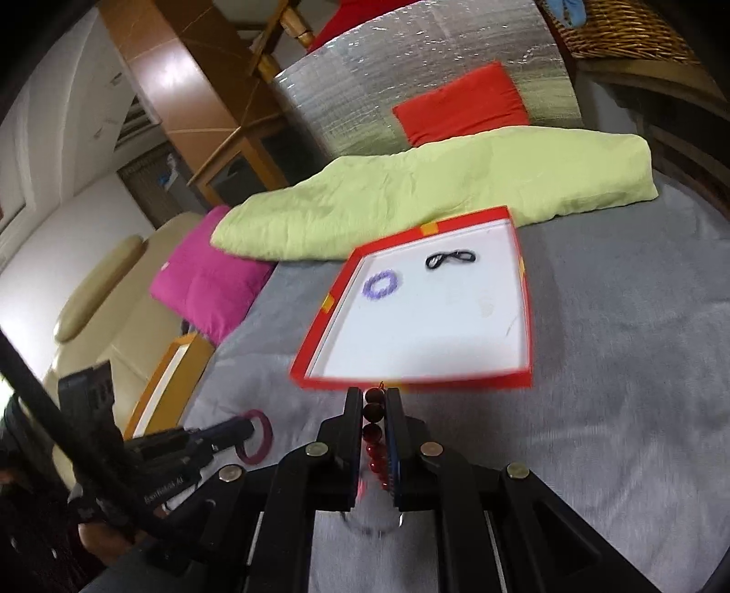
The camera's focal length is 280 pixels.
Operator: Farther one, the point at x=478, y=450 or the point at x=159, y=208? Use a full sentence.
Robot: Of the point at x=478, y=450 and the point at x=159, y=208, the one with the larger depth is the point at x=159, y=208.
Operator: I'd like to know how much farther the point at x=187, y=168 is than the point at x=377, y=251 from where the camera is. Answer in a sentence.
Robot: The distance from the camera to the point at x=187, y=168 minus the distance to the point at x=377, y=251 comes out to 2627 mm.
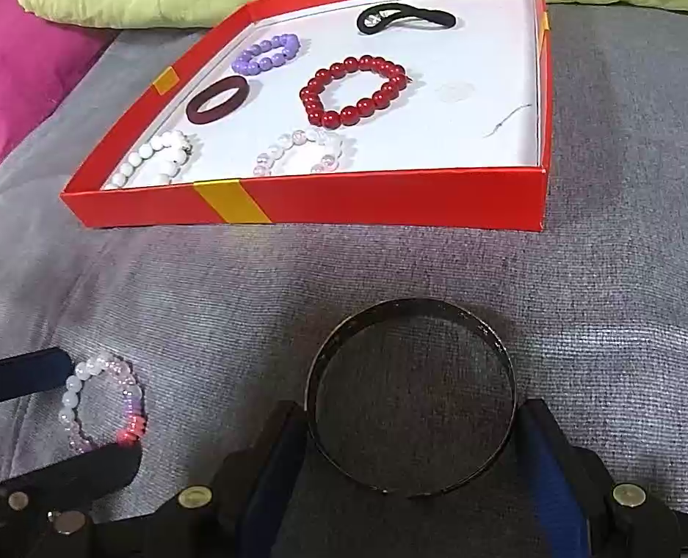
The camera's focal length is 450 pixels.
Operator: Farther one, the point at x=246, y=167 or the point at x=470, y=496? Use a full sentence.
Robot: Of the point at x=246, y=167 and the point at x=470, y=496, the one with the larger depth is the point at x=246, y=167.
